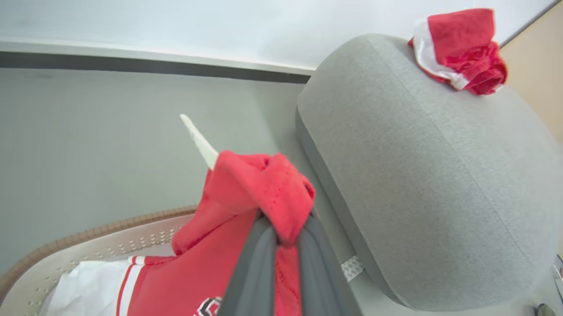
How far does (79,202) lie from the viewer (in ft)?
1.16

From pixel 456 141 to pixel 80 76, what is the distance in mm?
761

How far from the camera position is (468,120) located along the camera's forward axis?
350mm

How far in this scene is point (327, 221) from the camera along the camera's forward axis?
545 millimetres

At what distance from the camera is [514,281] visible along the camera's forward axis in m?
0.28

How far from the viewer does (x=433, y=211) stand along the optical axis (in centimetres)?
33.1

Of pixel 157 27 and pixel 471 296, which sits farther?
pixel 157 27

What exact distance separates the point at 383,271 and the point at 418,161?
231mm

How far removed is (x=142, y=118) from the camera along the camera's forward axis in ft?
1.57

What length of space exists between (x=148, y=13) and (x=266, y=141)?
38.6 cm

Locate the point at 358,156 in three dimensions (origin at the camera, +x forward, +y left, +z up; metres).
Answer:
(0.422, -0.151, 0.023)

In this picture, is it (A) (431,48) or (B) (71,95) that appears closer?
(A) (431,48)

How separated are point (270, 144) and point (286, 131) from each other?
0.08 metres

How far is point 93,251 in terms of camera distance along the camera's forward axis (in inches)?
9.39

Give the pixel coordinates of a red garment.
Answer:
(259, 184)

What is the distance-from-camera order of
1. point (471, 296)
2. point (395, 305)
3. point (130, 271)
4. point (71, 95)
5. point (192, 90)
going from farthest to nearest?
1. point (192, 90)
2. point (395, 305)
3. point (71, 95)
4. point (471, 296)
5. point (130, 271)

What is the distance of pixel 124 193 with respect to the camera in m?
0.39

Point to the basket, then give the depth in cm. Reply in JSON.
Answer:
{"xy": [110, 239], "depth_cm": 24.2}

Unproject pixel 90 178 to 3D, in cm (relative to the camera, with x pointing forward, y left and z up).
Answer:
(38.0, 35.0, -2.1)
